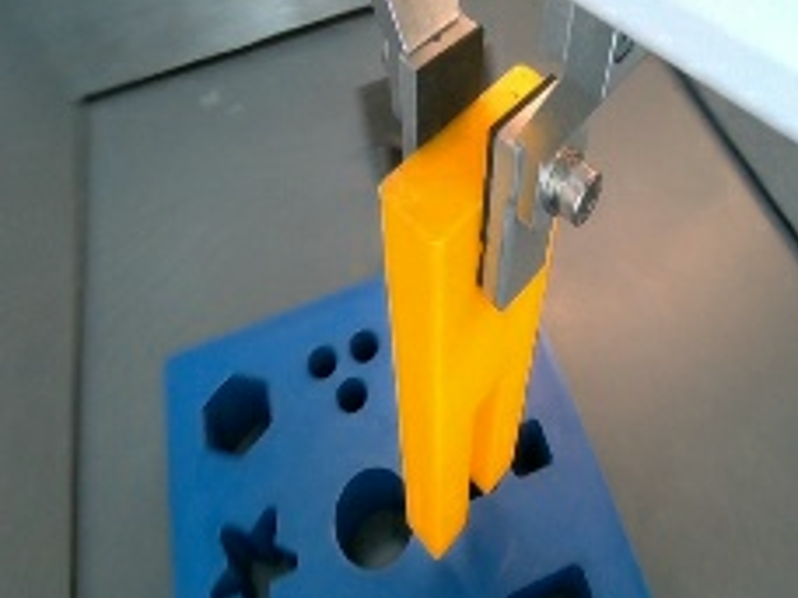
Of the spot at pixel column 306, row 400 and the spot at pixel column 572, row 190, the spot at pixel column 306, row 400 is lower.
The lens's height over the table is 333 mm.
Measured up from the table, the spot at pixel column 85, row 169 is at 0 mm.
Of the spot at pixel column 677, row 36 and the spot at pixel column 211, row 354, the spot at pixel column 677, row 36 is higher.
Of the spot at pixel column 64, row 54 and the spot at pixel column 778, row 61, the spot at pixel column 64, row 54 is lower.
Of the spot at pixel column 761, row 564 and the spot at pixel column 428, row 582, the spot at pixel column 428, row 582 is higher.
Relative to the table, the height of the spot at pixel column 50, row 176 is 24 mm.
